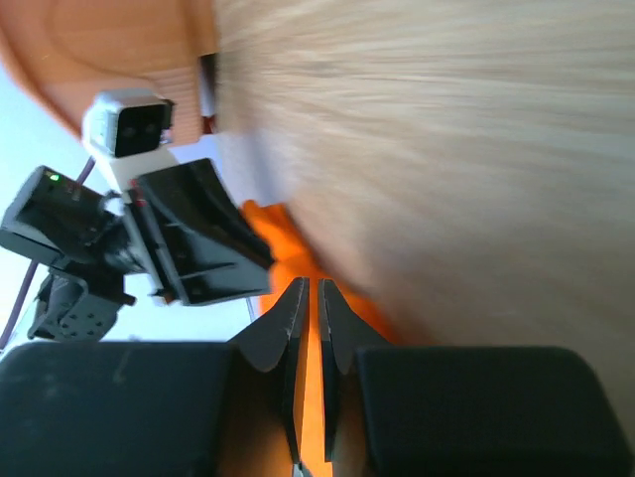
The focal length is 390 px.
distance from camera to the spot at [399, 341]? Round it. It's about 6 in away.
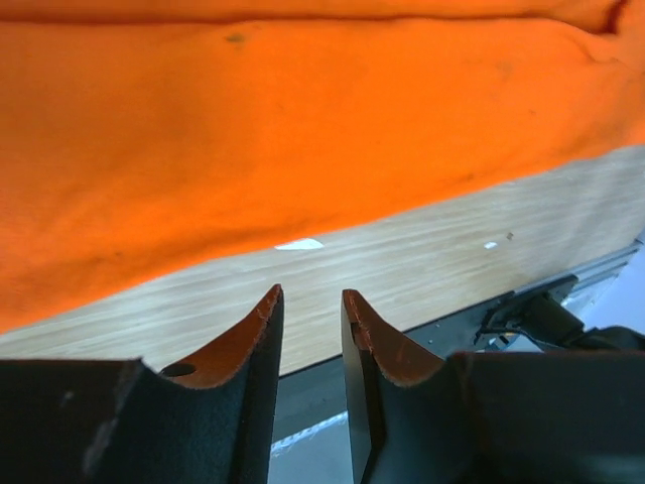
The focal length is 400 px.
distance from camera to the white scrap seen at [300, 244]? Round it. It's about 10 in away.
